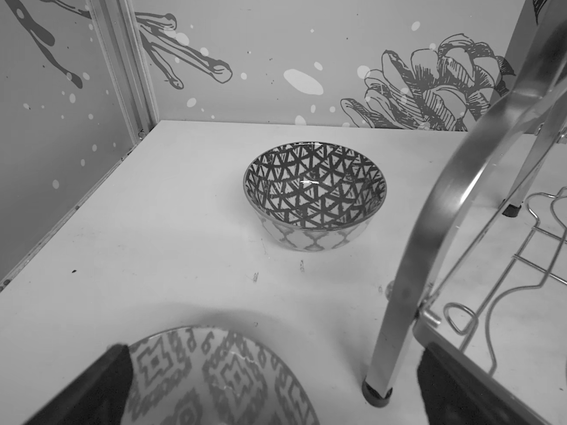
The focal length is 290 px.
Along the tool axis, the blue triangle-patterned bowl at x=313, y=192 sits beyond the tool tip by 19.9 cm.
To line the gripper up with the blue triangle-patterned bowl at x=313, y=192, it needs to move 4.4 cm to the right.
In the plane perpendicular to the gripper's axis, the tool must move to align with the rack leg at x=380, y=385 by 6.0 cm to the right and 7.3 cm down.
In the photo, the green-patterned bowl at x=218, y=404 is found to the left of the gripper.
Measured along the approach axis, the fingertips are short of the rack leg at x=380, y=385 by 3.5 cm.
